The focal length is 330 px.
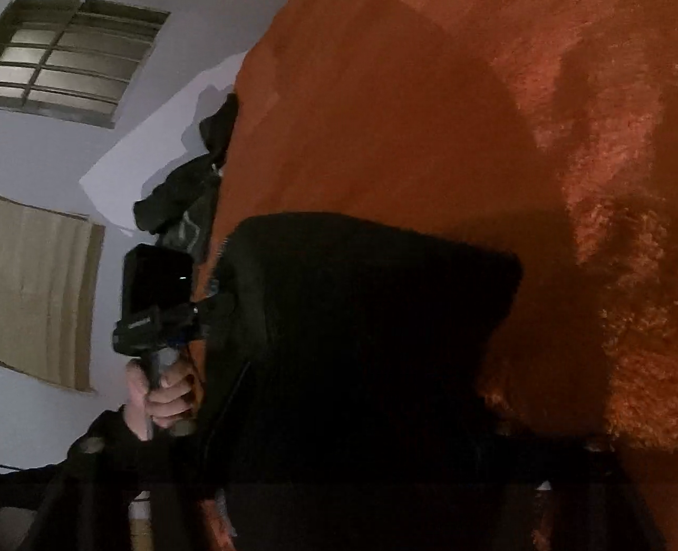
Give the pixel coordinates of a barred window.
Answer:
(62, 60)

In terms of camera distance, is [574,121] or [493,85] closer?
[574,121]

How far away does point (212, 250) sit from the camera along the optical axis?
0.631 m

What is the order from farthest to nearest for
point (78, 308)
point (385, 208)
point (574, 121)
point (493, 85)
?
point (78, 308) > point (385, 208) > point (493, 85) > point (574, 121)

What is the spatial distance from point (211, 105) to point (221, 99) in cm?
4.5

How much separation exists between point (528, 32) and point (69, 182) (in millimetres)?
1290

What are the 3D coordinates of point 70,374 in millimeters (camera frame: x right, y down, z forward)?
(-1010, 366, 872)

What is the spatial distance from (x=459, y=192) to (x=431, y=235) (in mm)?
24

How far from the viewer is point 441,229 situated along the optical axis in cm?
14.0

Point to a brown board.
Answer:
(9,281)

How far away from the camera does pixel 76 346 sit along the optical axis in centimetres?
88.9

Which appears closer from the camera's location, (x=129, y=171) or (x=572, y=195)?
(x=572, y=195)

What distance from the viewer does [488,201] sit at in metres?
0.120

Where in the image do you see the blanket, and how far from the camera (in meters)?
(500, 107), 0.117 meters

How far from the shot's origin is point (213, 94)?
40.22 inches

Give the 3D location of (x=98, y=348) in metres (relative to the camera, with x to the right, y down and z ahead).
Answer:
(-0.886, 0.264, 0.937)

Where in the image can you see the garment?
(368, 318)

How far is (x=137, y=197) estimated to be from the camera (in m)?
0.958

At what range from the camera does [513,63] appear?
0.109m

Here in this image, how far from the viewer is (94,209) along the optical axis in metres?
0.886

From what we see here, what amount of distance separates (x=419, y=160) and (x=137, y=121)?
1.191m
